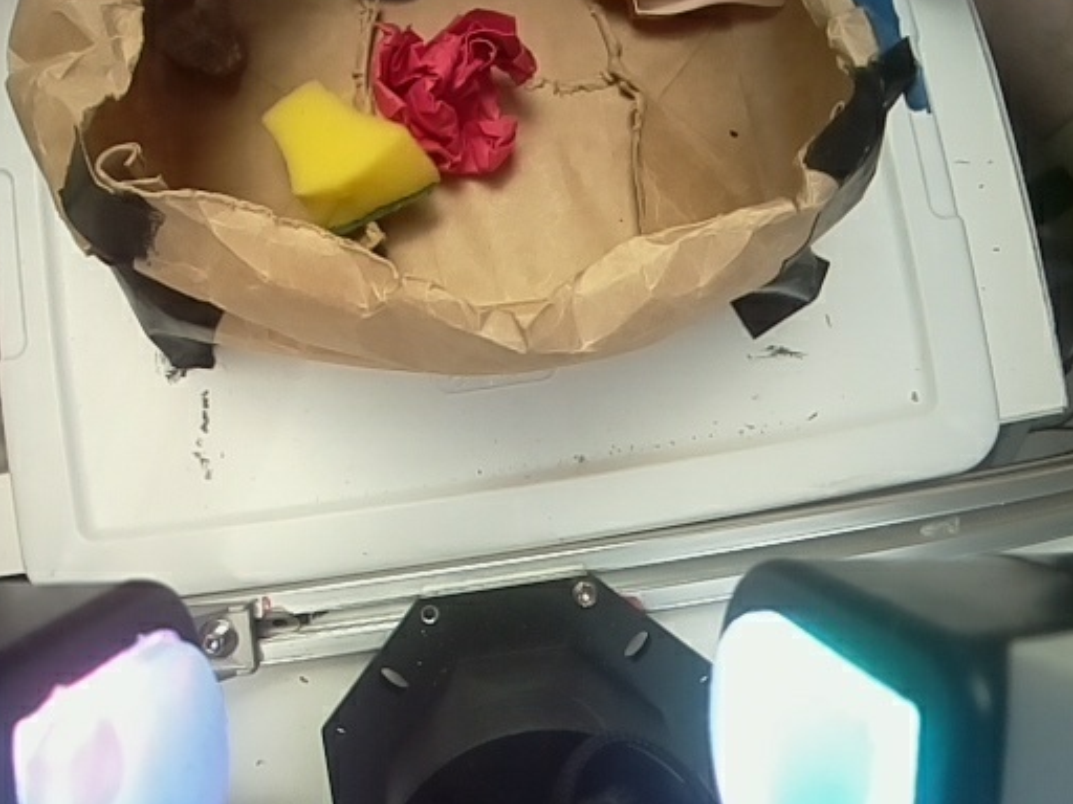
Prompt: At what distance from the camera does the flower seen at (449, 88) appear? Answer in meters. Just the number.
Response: 0.245

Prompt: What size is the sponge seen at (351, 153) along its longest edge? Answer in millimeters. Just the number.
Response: 59

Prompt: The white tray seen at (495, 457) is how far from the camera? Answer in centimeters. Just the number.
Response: 28.2

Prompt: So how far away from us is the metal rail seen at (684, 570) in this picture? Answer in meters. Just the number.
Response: 0.277

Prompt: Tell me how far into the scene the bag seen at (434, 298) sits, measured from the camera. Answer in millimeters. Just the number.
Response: 153

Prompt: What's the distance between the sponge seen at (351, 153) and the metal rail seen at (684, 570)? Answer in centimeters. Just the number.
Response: 20.6

